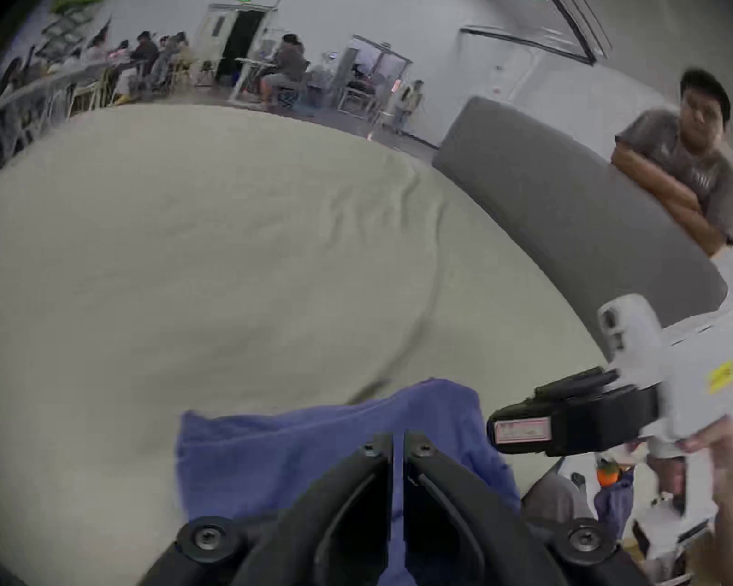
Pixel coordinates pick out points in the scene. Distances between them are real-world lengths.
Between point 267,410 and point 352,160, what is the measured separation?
0.780 metres

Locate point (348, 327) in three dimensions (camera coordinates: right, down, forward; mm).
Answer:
(-21, 39, 296)

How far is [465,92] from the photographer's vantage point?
592.7 centimetres

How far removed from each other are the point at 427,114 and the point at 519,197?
286.99 inches

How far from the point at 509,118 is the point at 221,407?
139.9 cm

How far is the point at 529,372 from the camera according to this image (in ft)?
1.245

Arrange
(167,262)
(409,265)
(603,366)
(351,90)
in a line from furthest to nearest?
1. (351,90)
2. (603,366)
3. (409,265)
4. (167,262)

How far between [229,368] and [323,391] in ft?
0.293

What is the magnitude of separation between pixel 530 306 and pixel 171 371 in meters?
0.696

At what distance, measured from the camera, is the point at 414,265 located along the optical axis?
1.479ft

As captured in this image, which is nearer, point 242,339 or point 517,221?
point 242,339

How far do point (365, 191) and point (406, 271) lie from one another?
0.932ft

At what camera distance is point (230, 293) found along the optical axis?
26.4 cm

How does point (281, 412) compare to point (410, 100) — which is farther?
point (410, 100)

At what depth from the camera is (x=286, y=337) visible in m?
0.255

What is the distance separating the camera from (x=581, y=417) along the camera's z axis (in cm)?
12.9

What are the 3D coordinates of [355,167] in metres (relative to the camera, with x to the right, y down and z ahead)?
(-0.040, -0.377, 0.734)

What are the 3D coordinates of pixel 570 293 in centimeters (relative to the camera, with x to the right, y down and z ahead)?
(71.4, -1.3, 73.8)

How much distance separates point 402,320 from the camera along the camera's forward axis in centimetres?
33.8

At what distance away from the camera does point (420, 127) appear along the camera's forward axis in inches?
260.91

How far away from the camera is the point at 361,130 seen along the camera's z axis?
4608mm

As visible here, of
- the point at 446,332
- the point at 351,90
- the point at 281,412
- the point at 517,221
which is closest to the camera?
the point at 281,412

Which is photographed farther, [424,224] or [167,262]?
[424,224]
